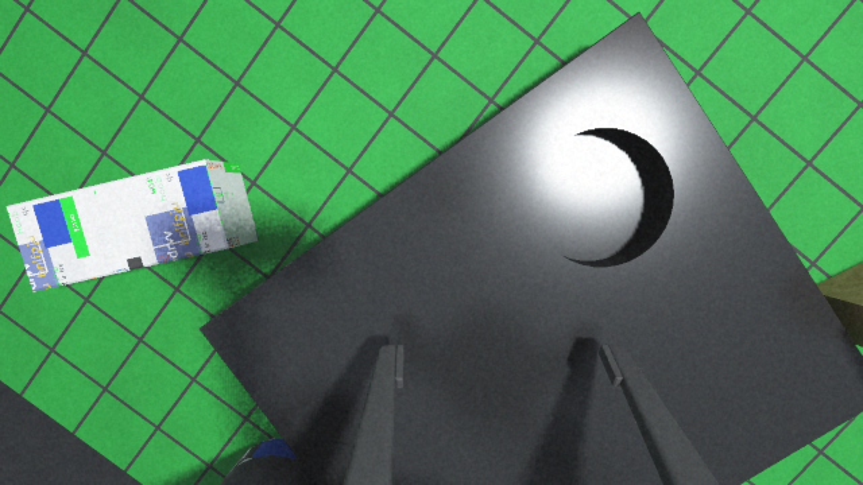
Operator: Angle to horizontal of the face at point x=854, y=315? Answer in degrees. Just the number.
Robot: 90
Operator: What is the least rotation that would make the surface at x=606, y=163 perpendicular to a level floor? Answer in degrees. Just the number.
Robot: 90
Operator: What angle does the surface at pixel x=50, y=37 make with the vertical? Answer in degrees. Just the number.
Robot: 90
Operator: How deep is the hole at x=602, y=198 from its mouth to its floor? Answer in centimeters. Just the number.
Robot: 1.6
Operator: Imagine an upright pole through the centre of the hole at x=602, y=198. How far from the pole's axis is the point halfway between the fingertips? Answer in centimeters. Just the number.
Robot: 6.3
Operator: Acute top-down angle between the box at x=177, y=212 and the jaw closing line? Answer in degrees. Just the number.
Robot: 13
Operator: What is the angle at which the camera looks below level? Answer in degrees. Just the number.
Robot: 83
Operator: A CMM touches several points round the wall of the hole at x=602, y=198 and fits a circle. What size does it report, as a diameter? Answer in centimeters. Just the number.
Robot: 5.0
